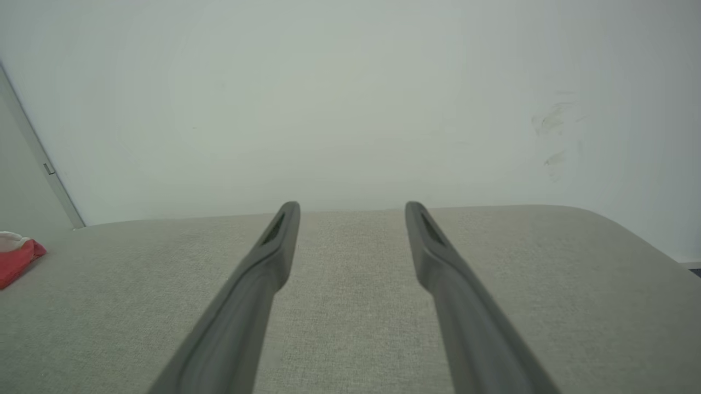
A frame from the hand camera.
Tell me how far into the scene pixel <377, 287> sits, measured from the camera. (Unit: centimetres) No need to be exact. ~30 cm
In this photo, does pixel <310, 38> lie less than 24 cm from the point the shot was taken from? nope
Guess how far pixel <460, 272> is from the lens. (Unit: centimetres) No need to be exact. ~7 cm
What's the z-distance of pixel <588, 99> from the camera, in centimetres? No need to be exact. ~54 cm
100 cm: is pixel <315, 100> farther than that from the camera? nope
